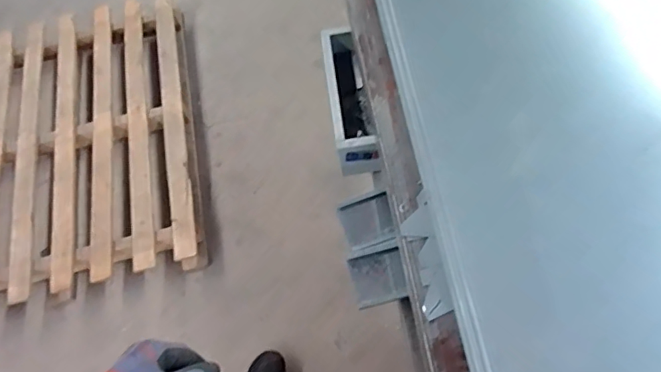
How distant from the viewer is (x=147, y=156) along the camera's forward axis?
1.911 meters

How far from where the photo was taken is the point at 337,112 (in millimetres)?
1035

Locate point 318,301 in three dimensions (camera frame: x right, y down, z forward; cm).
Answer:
(-3.9, 38.1, 165.7)

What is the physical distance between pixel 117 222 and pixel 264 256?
0.526 m

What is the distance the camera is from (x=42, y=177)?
196.3cm

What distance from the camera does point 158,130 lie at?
1.970 m

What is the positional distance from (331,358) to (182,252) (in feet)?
1.966

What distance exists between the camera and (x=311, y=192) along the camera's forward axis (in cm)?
181.0

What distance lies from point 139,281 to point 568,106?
5.009 ft

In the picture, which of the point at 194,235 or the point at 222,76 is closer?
the point at 194,235

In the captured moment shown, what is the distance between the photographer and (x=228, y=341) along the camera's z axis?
1666mm

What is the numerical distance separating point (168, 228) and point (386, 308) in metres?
0.792

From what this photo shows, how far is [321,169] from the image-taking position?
1.837 m

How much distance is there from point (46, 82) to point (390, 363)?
1819 millimetres

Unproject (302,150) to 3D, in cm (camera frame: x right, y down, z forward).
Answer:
(-10.5, -13.5, 190.9)

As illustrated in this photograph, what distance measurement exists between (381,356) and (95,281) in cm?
98.3

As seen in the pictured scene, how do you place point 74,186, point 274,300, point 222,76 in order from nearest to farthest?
point 274,300
point 74,186
point 222,76

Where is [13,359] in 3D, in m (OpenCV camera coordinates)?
(-1.032, 0.564, 1.669)

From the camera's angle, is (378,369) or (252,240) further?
(252,240)

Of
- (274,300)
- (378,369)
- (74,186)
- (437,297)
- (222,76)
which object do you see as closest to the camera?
(437,297)

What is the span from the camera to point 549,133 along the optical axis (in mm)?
692

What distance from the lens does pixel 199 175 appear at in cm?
192.3

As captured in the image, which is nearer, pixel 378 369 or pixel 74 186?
pixel 378 369
